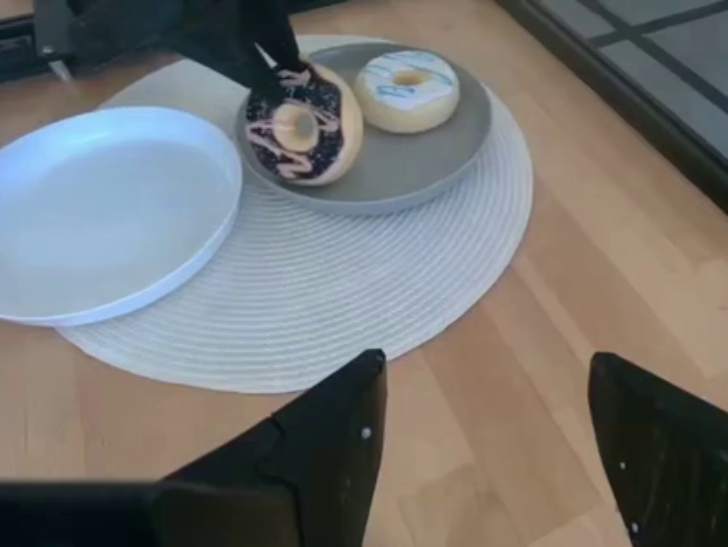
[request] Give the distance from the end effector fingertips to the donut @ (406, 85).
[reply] Around 35.5 centimetres, I'd say.
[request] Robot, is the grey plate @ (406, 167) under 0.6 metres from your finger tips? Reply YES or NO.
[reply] YES
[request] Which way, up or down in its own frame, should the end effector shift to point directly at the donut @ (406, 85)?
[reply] It's up.
